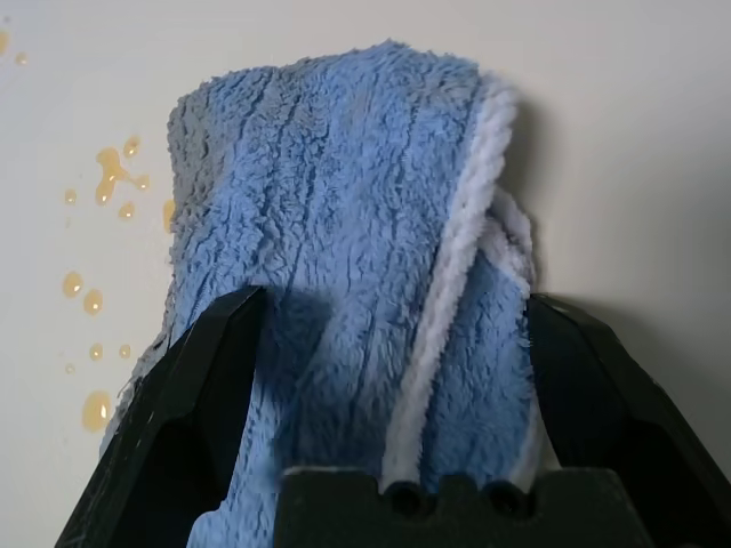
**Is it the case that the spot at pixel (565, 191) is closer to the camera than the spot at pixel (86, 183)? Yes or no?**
Yes.

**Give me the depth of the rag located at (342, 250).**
~0.117 meters.

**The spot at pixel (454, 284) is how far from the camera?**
~0.109 meters.

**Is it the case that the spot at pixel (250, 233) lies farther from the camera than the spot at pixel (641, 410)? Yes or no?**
Yes.

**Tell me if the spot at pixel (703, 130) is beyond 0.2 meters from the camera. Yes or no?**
No.

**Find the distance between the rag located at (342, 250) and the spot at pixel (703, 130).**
~0.095 meters.

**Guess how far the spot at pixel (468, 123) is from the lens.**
~0.109 meters.

